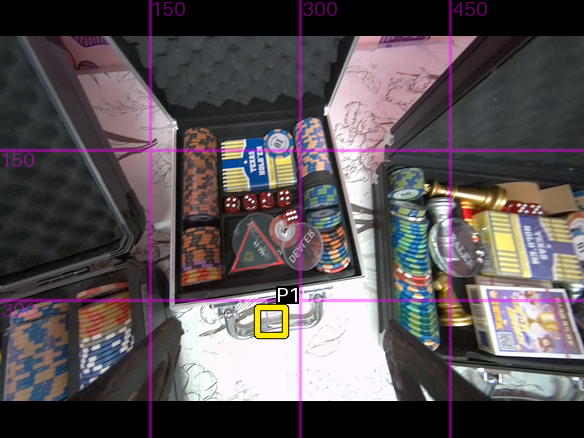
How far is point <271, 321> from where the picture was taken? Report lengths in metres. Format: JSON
{"value_m": 0.230}
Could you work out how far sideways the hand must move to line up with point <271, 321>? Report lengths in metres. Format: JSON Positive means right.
{"right_m": -0.013}
